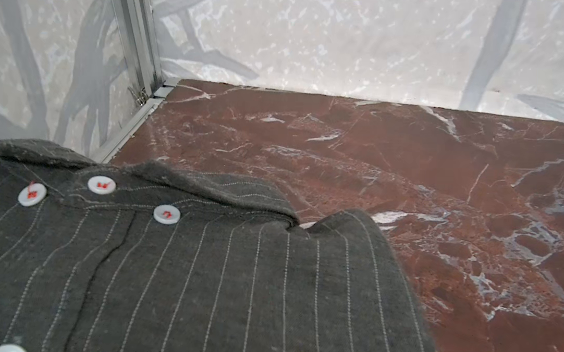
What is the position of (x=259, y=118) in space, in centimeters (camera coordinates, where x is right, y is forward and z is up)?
(-2.6, 38.0, 5.4)

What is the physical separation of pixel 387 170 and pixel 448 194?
5.0 cm

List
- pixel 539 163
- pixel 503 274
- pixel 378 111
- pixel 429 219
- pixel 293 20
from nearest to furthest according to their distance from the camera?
pixel 503 274
pixel 429 219
pixel 539 163
pixel 378 111
pixel 293 20

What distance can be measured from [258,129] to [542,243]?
242mm

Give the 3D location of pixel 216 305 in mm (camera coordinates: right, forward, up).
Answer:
(-26, 132, -48)

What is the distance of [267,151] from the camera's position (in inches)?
13.20

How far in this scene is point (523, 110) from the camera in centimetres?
43.3

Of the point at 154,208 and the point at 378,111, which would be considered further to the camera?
the point at 378,111

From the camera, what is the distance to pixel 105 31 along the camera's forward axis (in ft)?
1.33

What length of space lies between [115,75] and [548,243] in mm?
454

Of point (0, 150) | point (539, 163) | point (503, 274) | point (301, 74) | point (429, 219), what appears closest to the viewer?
point (0, 150)

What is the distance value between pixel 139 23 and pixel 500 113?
0.42 metres

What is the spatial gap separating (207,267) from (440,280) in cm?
16.1

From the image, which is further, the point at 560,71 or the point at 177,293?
the point at 560,71

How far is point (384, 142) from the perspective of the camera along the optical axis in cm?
35.4

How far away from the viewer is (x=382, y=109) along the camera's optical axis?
1.316 feet

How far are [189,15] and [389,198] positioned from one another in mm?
314

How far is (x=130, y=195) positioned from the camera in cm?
17.2

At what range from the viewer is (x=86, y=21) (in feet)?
1.23

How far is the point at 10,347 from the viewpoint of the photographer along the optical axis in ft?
0.33

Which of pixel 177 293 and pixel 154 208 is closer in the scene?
pixel 177 293

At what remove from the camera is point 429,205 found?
11.40 inches

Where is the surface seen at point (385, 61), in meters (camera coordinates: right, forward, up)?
(0.111, 0.433, 0.115)
